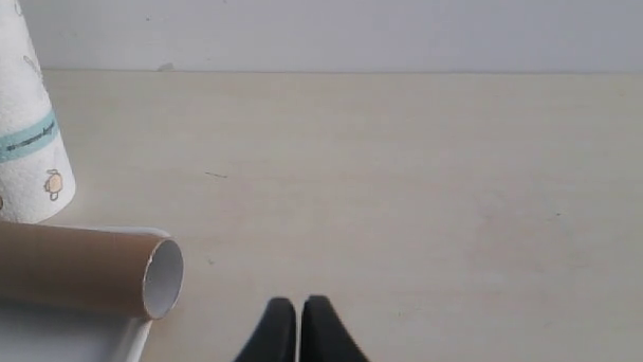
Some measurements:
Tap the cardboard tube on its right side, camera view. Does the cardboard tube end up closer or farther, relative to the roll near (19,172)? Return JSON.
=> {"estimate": "closer"}
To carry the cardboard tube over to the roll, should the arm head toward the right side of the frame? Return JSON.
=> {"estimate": "no"}
